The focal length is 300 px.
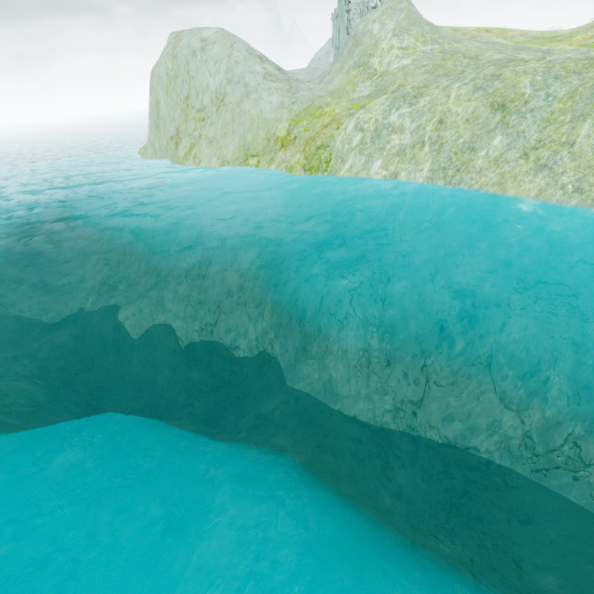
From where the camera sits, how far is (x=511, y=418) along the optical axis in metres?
9.09

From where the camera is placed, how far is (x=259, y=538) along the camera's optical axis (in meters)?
4.36

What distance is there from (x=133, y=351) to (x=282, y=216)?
11.4 m

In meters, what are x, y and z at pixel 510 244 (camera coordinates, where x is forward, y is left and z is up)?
(10.17, -7.33, 1.80)

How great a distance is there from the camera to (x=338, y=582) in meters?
3.90

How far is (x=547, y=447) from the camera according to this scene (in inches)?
334

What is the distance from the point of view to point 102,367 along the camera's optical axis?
16.9 metres

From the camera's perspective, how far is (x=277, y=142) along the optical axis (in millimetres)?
18812

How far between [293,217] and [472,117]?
29.4 feet

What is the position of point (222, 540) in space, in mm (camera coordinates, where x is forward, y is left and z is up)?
(4305, 1083, -3531)

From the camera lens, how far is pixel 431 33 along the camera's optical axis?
1731cm

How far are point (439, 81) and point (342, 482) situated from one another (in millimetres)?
17484

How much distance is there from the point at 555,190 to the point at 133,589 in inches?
567

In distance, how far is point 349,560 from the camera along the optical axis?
438 cm

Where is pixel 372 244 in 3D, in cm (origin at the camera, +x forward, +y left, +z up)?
(1298, -331, 229)

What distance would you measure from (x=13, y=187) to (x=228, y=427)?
1632 inches

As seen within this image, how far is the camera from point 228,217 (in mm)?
18281

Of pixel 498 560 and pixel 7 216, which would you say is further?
pixel 7 216

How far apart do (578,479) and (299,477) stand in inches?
299

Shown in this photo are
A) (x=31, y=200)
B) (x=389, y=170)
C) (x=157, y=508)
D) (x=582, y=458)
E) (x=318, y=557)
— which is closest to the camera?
(x=318, y=557)

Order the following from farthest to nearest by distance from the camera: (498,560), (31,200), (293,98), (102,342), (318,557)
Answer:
1. (31,200)
2. (293,98)
3. (102,342)
4. (498,560)
5. (318,557)

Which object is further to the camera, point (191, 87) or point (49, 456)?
point (191, 87)

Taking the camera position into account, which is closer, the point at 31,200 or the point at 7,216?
the point at 7,216
